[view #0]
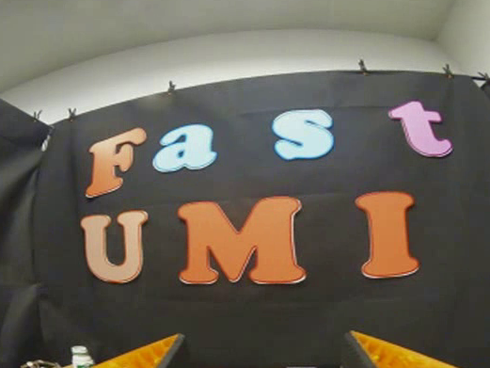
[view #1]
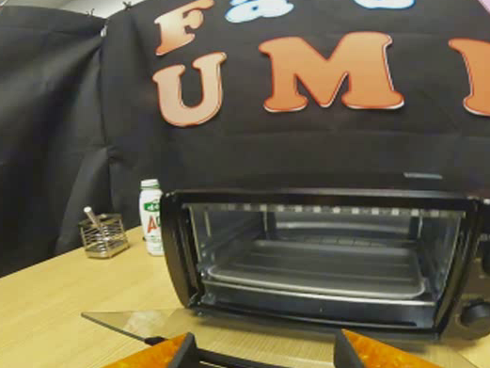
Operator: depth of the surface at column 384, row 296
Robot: about 0.8 ft
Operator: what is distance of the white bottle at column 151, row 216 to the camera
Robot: about 2.0 ft
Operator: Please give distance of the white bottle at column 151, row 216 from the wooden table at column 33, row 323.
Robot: about 1.1 ft
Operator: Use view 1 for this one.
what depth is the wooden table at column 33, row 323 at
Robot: about 1.1 ft
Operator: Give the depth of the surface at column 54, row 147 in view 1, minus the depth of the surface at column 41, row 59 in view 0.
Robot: -3.4 ft
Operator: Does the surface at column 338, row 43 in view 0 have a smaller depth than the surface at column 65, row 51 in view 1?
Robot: no
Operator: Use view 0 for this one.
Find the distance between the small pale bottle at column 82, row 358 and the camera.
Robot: about 1.7 ft
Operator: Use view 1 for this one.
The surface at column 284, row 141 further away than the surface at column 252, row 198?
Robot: yes
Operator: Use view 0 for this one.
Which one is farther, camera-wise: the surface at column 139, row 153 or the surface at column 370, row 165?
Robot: the surface at column 139, row 153
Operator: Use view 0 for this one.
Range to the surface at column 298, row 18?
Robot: about 6.7 ft
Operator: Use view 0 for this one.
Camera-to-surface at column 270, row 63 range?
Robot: about 6.2 ft
